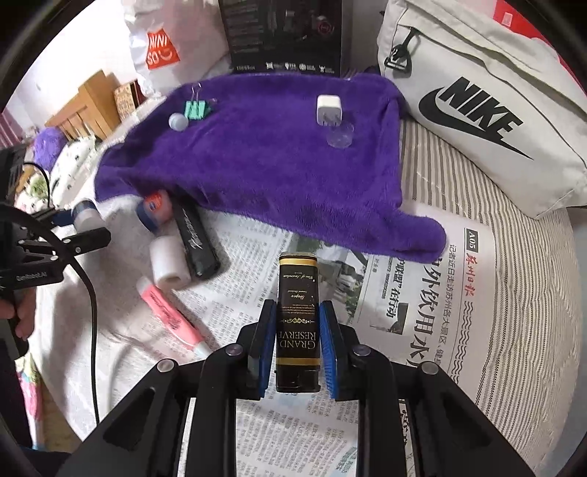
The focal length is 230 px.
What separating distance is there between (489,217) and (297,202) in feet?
0.656

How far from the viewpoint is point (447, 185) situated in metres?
0.189

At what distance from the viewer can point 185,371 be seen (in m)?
0.067

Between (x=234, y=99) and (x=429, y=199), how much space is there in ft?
0.953

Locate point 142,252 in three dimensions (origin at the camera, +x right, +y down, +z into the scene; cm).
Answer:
(-14.8, 0.3, 17.6)

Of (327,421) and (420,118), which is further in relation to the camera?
(420,118)

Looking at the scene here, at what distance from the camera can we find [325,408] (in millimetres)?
116

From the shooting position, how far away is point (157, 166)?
22.1 cm

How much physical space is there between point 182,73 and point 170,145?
208 millimetres

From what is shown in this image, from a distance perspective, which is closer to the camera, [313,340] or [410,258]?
[313,340]

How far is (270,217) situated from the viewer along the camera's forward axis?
0.537ft

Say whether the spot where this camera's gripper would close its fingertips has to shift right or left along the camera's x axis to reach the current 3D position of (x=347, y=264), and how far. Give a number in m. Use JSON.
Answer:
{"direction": "right", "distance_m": 0.034}

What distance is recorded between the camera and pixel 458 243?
15.3 centimetres

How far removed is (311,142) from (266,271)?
14.0cm

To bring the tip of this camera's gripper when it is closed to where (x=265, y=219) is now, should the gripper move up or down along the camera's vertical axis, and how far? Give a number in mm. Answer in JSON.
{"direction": "up", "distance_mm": 60}

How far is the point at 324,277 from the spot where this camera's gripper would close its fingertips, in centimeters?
3.7

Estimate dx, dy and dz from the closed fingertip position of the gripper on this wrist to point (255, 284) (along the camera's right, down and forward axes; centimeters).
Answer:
(-3.2, -1.1, 2.9)

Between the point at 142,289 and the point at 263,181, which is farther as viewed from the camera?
the point at 263,181

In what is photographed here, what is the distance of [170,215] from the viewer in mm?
185

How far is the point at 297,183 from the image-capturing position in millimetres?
189

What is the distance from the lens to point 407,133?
0.225 m

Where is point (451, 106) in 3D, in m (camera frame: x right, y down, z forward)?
(0.169, -0.159, 0.168)

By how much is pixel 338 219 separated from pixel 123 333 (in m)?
0.196

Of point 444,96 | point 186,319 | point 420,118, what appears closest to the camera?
point 186,319

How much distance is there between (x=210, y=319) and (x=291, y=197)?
0.336 ft

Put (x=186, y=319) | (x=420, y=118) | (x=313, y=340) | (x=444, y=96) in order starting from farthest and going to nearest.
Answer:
1. (x=420, y=118)
2. (x=444, y=96)
3. (x=186, y=319)
4. (x=313, y=340)

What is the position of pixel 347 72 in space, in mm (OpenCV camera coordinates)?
(92, -328, 316)
